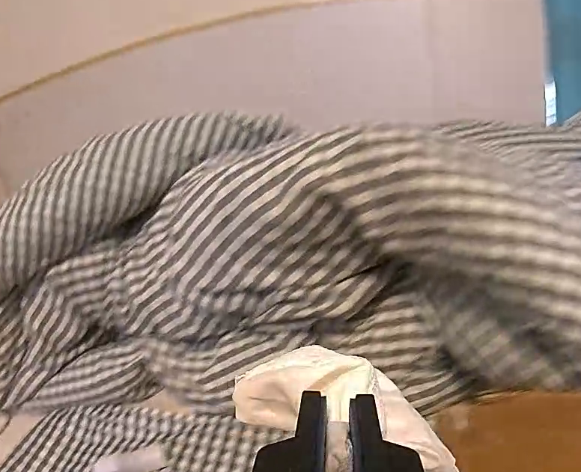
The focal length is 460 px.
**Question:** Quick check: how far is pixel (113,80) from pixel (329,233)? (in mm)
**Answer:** approx. 1257 mm

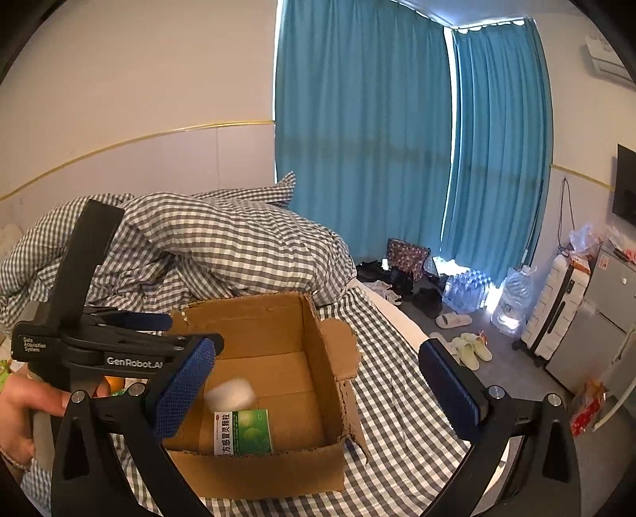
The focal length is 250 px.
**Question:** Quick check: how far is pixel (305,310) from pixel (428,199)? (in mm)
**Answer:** approx. 1931 mm

